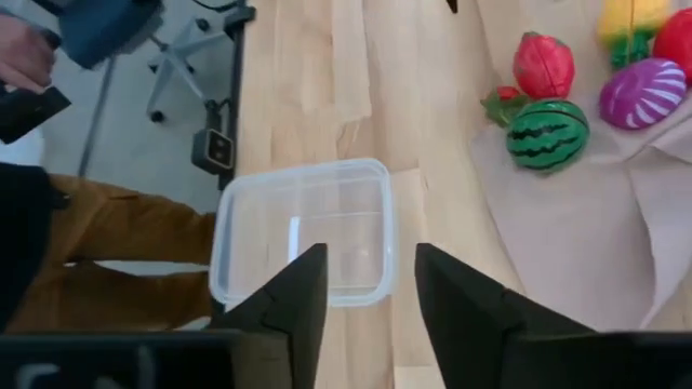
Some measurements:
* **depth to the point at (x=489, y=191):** 333 mm
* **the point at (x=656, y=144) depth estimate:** 272 mm
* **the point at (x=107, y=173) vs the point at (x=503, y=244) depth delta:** 1573 mm
